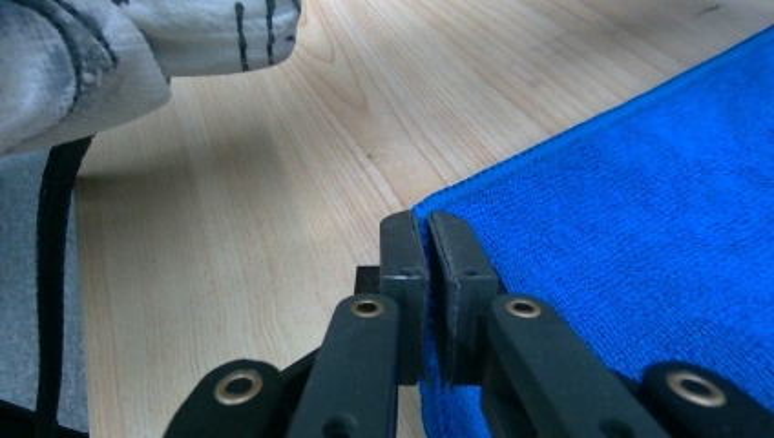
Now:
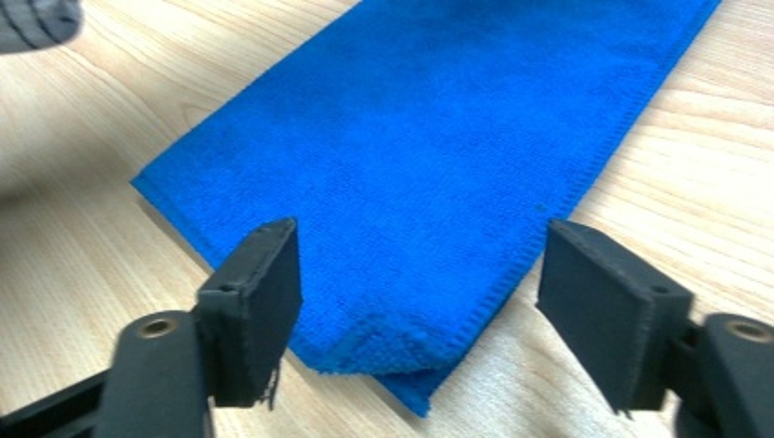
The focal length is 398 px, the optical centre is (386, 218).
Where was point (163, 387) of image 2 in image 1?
on the gripper
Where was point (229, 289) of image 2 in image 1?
on the gripper
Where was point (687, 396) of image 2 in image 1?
on the gripper
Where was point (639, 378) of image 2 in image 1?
on the gripper
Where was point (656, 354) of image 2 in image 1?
on the gripper
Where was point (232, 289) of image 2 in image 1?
on the gripper
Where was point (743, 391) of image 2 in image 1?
on the gripper
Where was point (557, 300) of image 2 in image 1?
on the gripper
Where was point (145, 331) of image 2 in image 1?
on the gripper
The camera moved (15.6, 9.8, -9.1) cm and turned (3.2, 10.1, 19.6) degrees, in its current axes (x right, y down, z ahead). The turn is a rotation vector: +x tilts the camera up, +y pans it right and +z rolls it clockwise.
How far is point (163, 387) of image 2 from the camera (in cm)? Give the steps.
In image 1: it moves with the camera, so can't triangulate
Depth ≈ 5.1 cm
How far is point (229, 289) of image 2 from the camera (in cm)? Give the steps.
In image 1: it moves with the camera, so can't triangulate
Depth ≈ 6.5 cm
